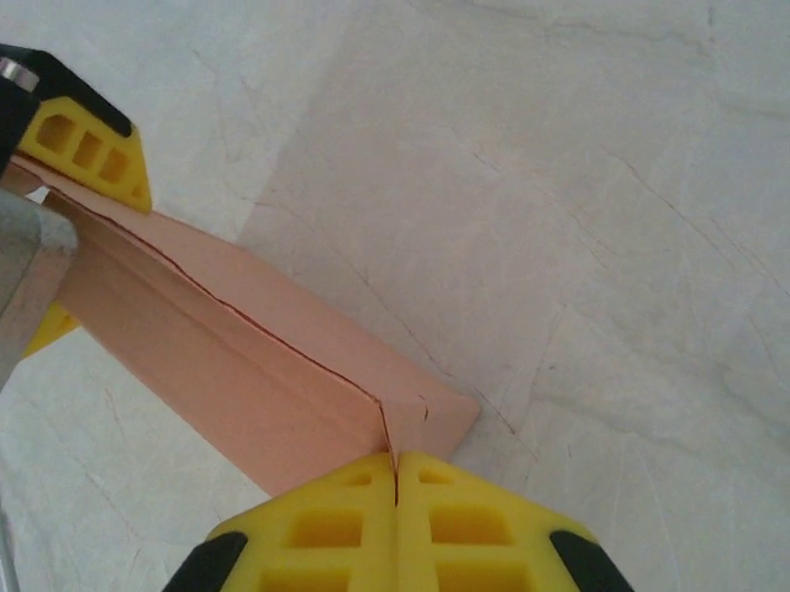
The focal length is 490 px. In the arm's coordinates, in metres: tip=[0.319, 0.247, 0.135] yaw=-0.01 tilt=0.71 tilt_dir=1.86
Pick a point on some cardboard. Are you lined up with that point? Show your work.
Cardboard: at (193, 336)
Spot straight below the gripper: (464, 437)
Gap right in the picture ≈ -0.060 m
Gap up in the picture ≈ 0.032 m
Picture right, in the arm's axes = (cos(yaw), sin(yaw)) = (cos(-0.01), sin(-0.01)) = (1.000, -0.010)
Picture up, in the arm's axes = (-sin(yaw), cos(yaw)) = (0.010, 1.000)
Move = gap right × picture right + gap up × picture up = -0.060 × (1.000, -0.010) + 0.032 × (0.010, 1.000) = (-0.060, 0.033) m
Goal = tip + move = (0.319, 0.247) + (-0.060, 0.033) = (0.259, 0.280) m
Distance to move = √((-0.060)² + 0.033²) = 0.068 m
Lined up (within 0.02 m)? 0.068 ≥ 0.02, so no
